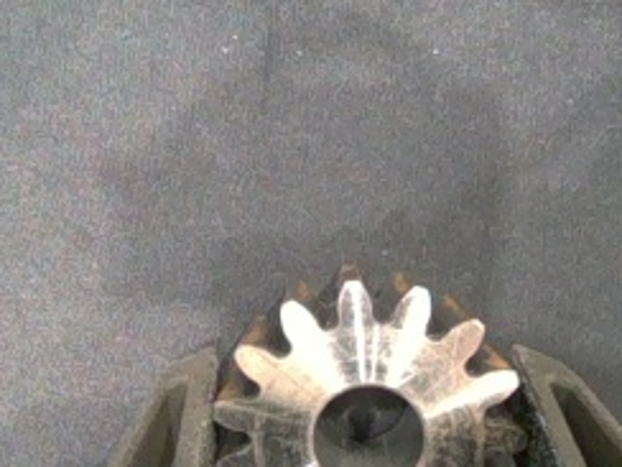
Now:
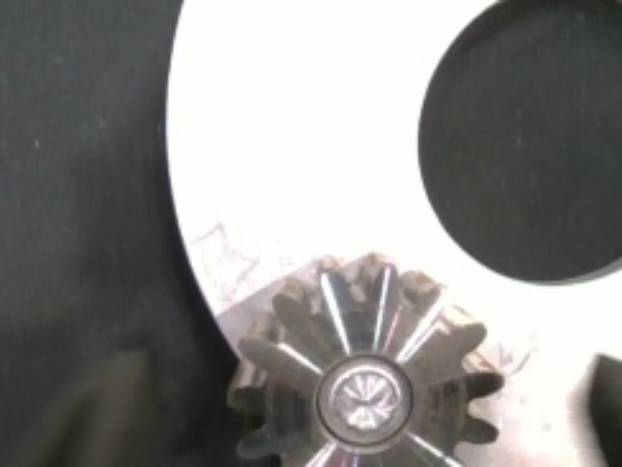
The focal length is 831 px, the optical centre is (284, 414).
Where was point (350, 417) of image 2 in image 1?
moved
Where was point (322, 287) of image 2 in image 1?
moved
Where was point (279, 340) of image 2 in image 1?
moved
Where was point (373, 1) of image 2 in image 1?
out of view
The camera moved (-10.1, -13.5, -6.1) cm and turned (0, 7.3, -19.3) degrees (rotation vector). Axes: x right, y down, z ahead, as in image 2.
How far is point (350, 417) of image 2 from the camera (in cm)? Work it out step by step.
Match in image 1: it moved, so can't triangulate
Depth by eye ≈ 11.9 cm
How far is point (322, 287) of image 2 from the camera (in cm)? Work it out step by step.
Match in image 1: it moved, so can't triangulate
Depth by eye ≈ 12.1 cm
